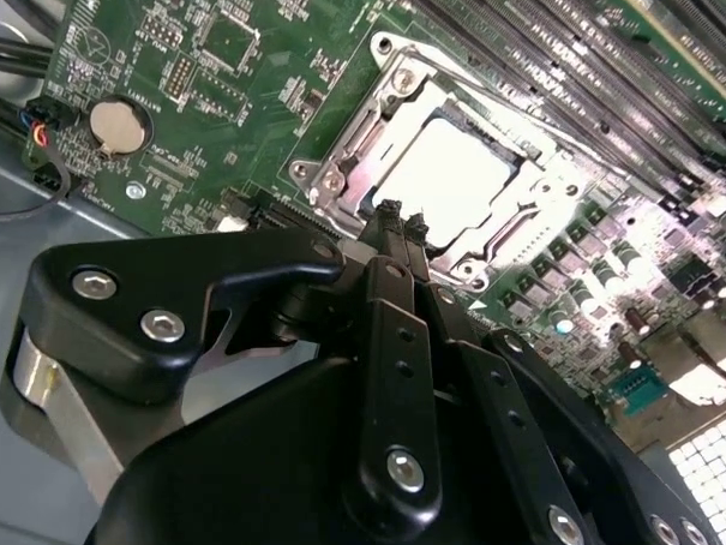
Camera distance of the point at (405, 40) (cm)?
16.3cm
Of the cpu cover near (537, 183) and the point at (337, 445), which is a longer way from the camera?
The cpu cover near (537, 183)
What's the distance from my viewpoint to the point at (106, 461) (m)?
0.064m
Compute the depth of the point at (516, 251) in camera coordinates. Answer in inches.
8.2in
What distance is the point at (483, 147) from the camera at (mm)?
177mm
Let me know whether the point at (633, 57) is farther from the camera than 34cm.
No
